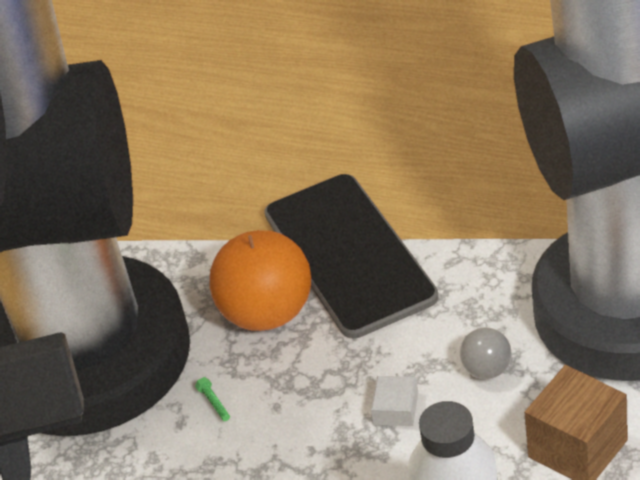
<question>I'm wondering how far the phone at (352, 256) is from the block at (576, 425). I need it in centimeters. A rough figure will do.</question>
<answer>25 cm</answer>
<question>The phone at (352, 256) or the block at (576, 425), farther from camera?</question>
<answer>the phone</answer>
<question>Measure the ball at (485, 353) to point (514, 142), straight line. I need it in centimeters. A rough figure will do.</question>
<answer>24 cm</answer>
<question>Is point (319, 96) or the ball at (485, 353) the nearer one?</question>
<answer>the ball at (485, 353)</answer>
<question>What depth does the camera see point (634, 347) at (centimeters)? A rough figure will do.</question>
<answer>108 cm</answer>
